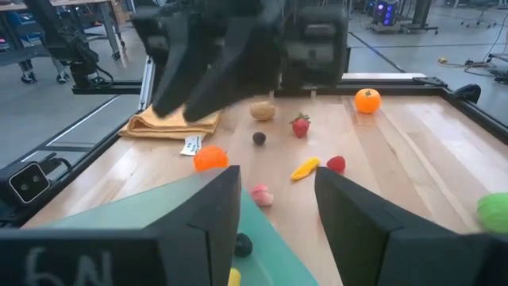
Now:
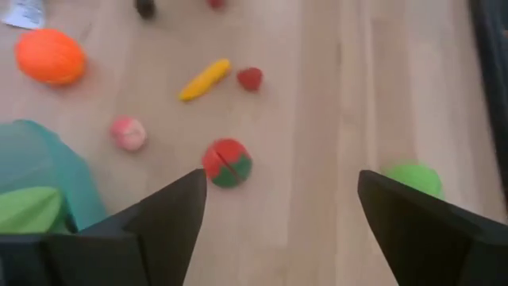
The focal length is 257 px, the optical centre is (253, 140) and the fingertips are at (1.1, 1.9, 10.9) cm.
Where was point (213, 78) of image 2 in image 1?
[311, 166]
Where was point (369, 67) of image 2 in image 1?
[420, 155]
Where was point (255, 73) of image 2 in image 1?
[341, 160]
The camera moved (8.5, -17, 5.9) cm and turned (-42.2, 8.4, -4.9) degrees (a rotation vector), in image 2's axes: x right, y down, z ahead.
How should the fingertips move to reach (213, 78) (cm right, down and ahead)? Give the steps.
In image 1: (311, 166)
Lens distortion: small
Without the rotation = (311, 166) rotated by (42.2, -8.4, 4.9) degrees = (286, -43)
Shift in y = -43 - 78 = -121 px
Pixels from centre = -43 - 140 = -183 px
Depth = (focal length × move down - pixels from centre × move ahead) / shift = (257 × (-17) - (-183) × 5.9) / (-121) = (-4369 - (-1079.7)) / (-121) = -3289.3 / (-121) = 27.2 cm
Right of the camera = (x - centre x) × depth / focal length = (213 - 253) × 27.2 / 257 = -4.2 cm
Down from the camera = (y - centre y) × depth / focal length = (78 - 140) × 27.2 / 257 = -6.6 cm
Offset = (right, down, depth) - fingertips = (-4.2, -6.6, 27.2) - (1.1, 1.9, 10.9) = (-5.3, -8.5, 16.3) cm
Between the fingers? no
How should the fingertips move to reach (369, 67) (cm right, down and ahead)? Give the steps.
In image 1: (420, 155)
Lens distortion: small
Without the rotation = (420, 155) rotated by (42.2, -8.4, 4.9) degrees = (409, -40)
Shift in y = -40 - 67 = -107 px
Pixels from centre = -40 - 140 = -180 px
Depth = (focal length × move down - pixels from centre × move ahead) / shift = (257 × (-17) - (-180) × 5.9) / (-107) = (-4369 - (-1062)) / (-107) = -3307 / (-107) = 30.9 cm
Right of the camera ≈ 14.1 cm
Down from the camera ≈ -8.9 cm
Offset = (right, down, depth) - fingertips = (14.1, -8.9, 30.9) - (1.1, 1.9, 10.9) = (13.0, -10.8, 20.0) cm
Between the fingers? no
